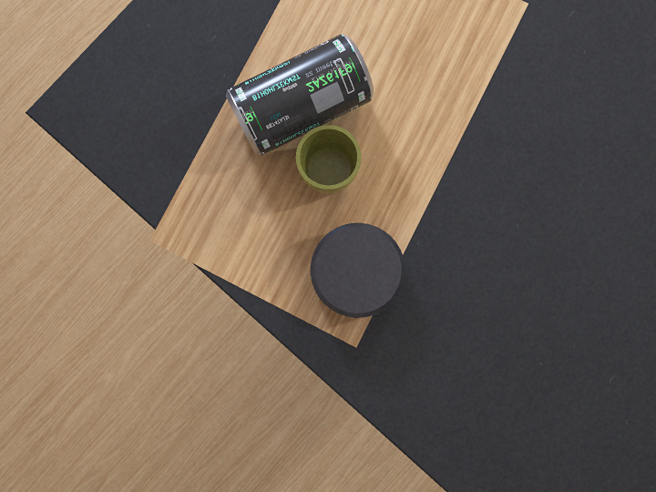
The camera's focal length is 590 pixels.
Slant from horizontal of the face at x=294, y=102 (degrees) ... 25
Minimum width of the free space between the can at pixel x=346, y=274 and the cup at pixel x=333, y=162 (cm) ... 3
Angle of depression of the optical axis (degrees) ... 84
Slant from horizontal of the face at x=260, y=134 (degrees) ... 46
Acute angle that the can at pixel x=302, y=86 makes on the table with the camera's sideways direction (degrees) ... 27
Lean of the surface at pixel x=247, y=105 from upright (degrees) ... 87
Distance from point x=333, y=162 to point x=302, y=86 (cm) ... 9
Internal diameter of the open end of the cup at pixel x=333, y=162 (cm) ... 5
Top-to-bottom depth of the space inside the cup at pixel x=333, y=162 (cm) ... 4
